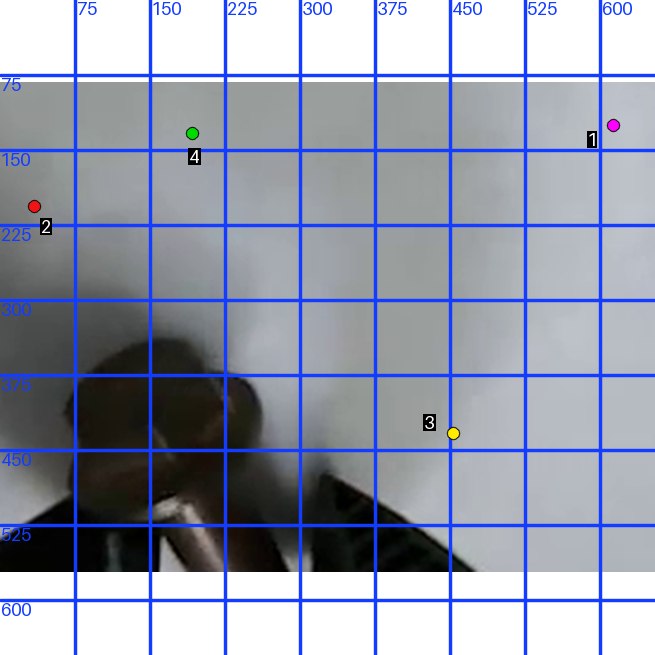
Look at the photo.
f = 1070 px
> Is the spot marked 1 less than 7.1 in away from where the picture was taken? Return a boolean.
True
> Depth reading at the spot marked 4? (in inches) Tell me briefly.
The spot marked 4 sits about 4 in away.
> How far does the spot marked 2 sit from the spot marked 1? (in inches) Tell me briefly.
That's roughly 2 in.
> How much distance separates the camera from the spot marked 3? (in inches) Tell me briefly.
Approximately 5 in.
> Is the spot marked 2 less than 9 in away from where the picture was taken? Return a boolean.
True
